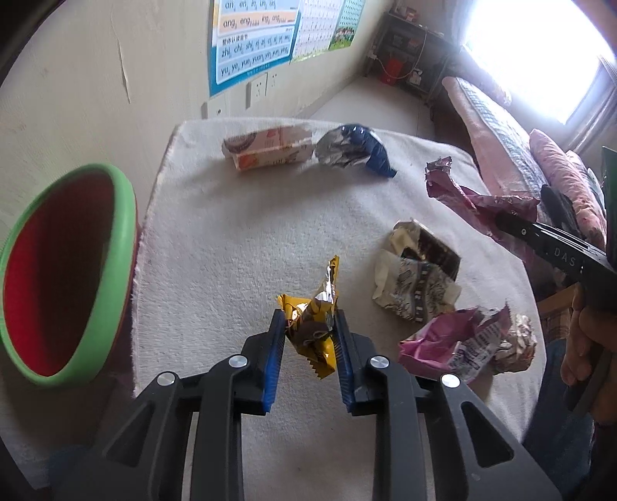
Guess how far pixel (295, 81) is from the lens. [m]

0.724 m.

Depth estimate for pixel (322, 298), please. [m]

0.108 m.

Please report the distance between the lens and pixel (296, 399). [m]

0.156 m.

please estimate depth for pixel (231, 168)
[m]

0.238 m.

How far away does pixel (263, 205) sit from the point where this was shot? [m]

0.225 m.

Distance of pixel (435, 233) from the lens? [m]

0.262 m.

